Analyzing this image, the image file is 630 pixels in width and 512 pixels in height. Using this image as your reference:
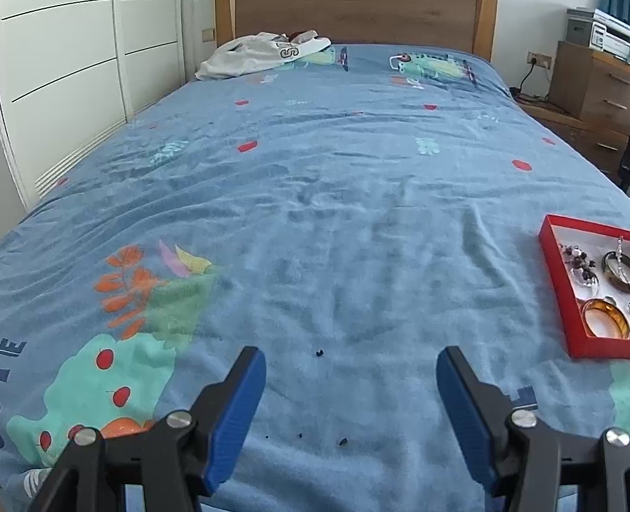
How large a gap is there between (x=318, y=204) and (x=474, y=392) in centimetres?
39.0

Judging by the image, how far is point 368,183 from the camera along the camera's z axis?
0.49m

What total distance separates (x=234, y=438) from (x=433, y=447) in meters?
0.20

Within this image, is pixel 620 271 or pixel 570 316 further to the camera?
pixel 620 271

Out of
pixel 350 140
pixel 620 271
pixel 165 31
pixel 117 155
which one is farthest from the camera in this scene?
pixel 165 31

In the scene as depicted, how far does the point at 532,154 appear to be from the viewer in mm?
639

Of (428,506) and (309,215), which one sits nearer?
(428,506)

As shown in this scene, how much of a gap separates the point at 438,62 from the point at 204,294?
1429mm

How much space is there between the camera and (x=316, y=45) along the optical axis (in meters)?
1.35

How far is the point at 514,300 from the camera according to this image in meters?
0.30

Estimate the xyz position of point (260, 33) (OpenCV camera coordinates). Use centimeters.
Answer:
(-30.7, -113.8, 147.7)

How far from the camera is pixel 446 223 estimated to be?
1.349 ft

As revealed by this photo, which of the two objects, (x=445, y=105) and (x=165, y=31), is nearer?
(x=445, y=105)

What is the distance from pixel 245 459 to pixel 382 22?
1.93m

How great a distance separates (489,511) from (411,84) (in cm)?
125.8

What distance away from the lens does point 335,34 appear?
1.56 metres

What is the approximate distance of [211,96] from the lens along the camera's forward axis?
3.351ft

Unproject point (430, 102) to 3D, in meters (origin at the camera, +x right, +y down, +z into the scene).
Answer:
(0.339, -0.470, 0.918)

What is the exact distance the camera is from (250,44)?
1363mm

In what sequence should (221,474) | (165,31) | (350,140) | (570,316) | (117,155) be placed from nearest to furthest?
(221,474), (570,316), (350,140), (117,155), (165,31)

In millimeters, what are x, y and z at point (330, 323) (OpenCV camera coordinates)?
(14, 63, 316)

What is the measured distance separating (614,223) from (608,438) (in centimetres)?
57.3

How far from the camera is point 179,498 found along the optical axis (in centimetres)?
5.1
